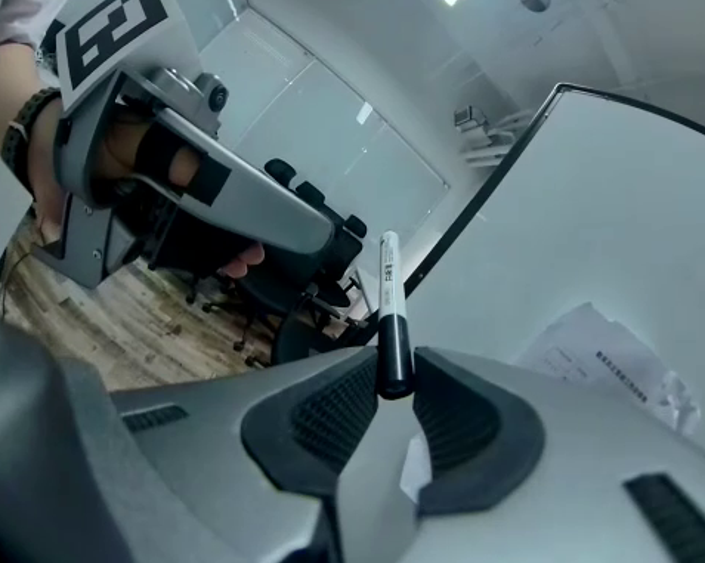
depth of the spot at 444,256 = 0.283 meters
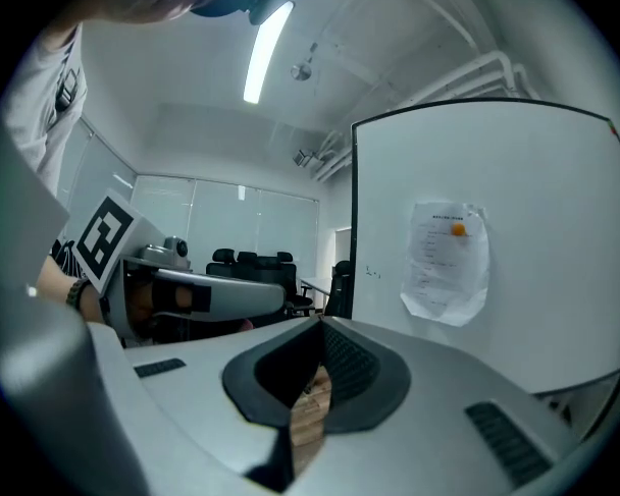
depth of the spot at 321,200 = 3.194 meters
